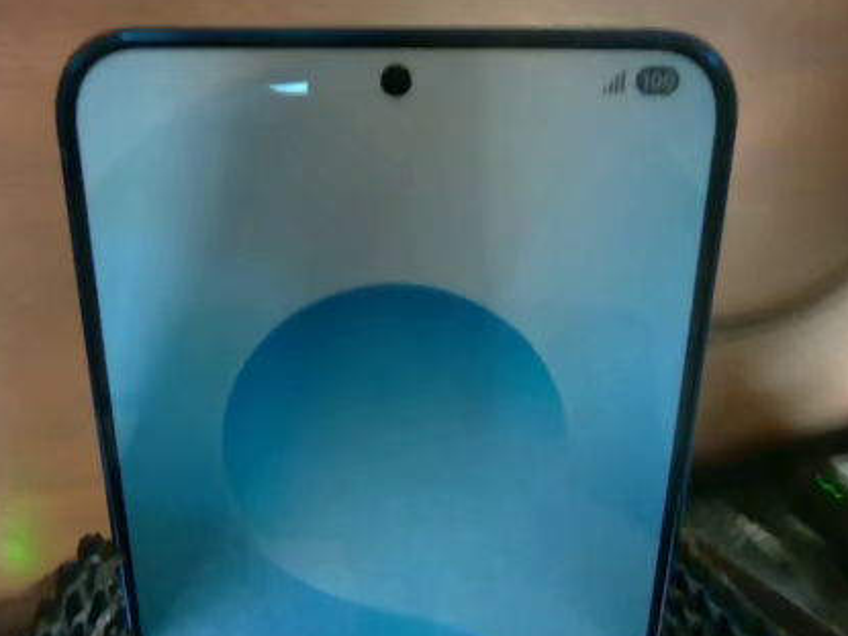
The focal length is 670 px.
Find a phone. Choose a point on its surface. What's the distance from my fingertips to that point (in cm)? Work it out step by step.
Where the fingertips would meet: at (395, 575), depth ≈ 9.5 cm
Phone: at (397, 213), depth ≈ 7.5 cm
Forward = object depth - fingertip depth = 7.5 - 9.5 = -2.0 cm
Right of the fingertips ≈ 0.0 cm
Down from the fingertips ≈ -4.8 cm
Total distance = sqrt(forward^2 + right^2 + down^2) = sqrt((-2.0)^2 + 0.0^2 + (-4.8)^2) = 5.2 cm
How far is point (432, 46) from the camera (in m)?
0.070
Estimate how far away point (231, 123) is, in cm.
7.1
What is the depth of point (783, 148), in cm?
25.6
